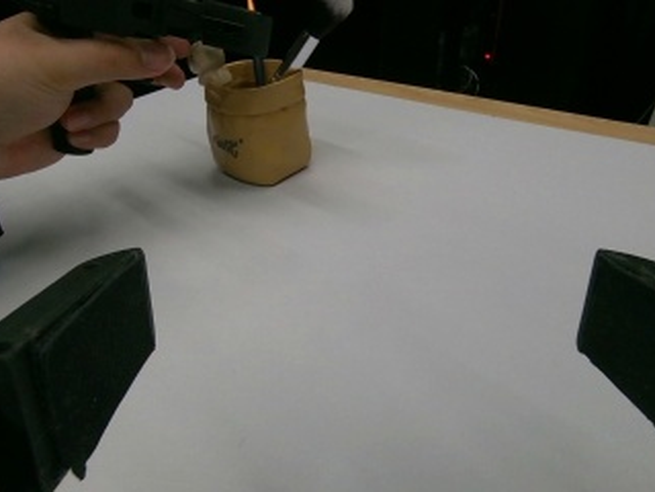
Between the surface at 561,158 and the surface at 439,392, the distance is 9.6 inches.
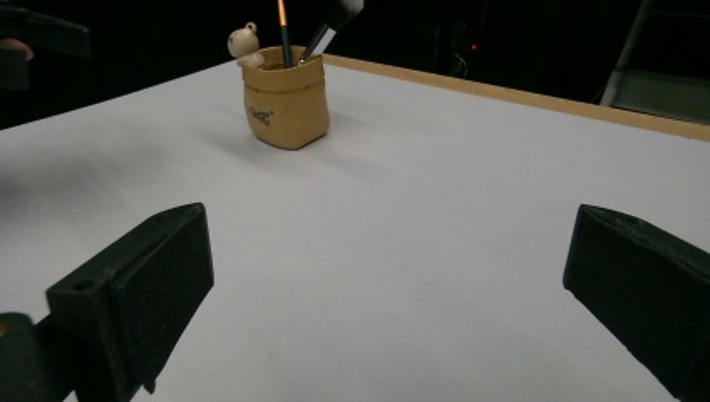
Between the surface at 41,205 and the surface at 568,237, the distance is 15.6 inches.
